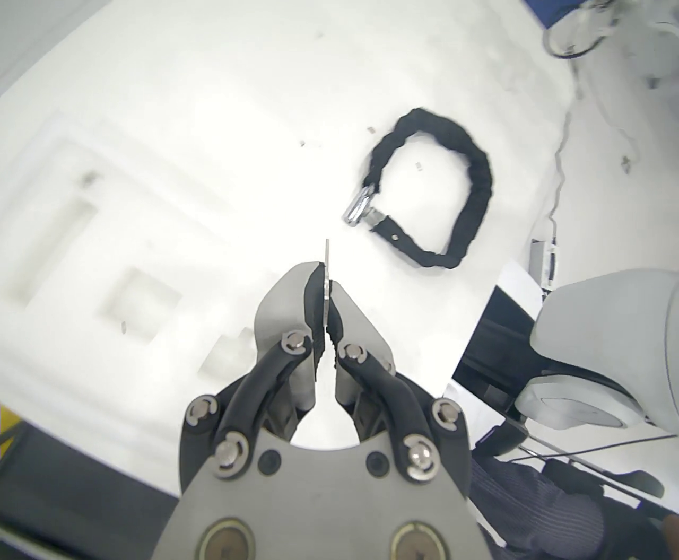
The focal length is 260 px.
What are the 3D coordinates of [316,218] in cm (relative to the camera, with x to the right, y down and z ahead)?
(-0.9, -7.6, 29.5)

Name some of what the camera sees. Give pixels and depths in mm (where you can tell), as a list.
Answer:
- lock [450, 186]: 363 mm
- foam tray [79, 211]: 191 mm
- thin metal key [326, 263]

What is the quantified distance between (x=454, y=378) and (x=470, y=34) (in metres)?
0.77

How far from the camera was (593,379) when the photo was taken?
0.35 meters

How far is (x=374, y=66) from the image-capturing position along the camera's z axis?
32.9 cm

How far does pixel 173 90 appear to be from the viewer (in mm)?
249

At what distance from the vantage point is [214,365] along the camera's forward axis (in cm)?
22.1

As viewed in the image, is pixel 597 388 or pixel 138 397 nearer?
pixel 138 397

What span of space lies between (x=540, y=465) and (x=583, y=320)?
71.9 centimetres

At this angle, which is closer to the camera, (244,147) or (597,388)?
(244,147)

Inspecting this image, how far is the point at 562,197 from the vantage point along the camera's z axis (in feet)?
4.65

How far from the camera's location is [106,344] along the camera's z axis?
0.19 metres

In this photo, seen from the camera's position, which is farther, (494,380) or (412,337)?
(494,380)

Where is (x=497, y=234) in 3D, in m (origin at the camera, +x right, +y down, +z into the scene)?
(0.274, -0.079, 0.392)

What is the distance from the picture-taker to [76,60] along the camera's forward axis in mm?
217

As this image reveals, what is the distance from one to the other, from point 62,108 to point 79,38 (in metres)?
0.08

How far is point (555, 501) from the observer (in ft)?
1.94

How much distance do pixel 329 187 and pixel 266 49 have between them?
0.18m
